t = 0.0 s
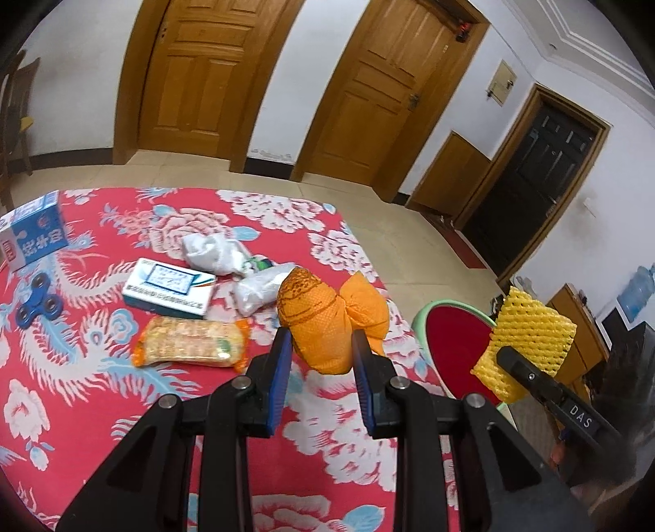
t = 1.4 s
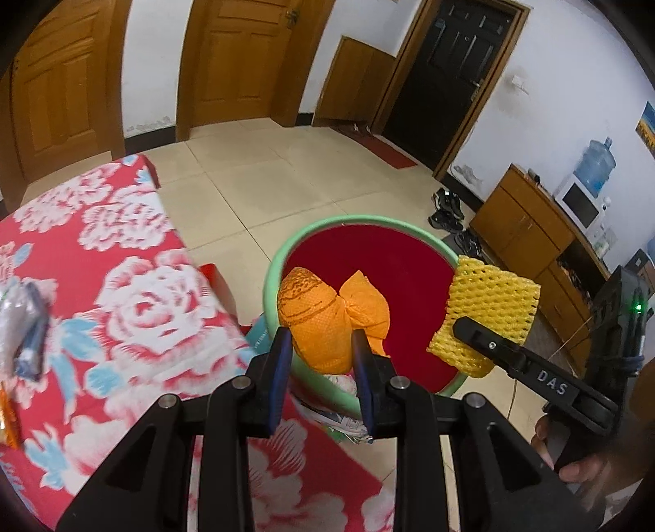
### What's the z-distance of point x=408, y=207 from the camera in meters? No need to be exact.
1.5 m

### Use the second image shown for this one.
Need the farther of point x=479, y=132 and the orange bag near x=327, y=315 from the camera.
Point x=479, y=132

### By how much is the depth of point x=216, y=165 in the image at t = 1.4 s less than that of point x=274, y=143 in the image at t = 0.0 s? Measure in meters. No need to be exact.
0.3 m

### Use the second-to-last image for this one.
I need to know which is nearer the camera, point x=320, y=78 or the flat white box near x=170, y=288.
The flat white box near x=170, y=288

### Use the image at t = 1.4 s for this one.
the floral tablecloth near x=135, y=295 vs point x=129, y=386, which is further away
The floral tablecloth near x=135, y=295

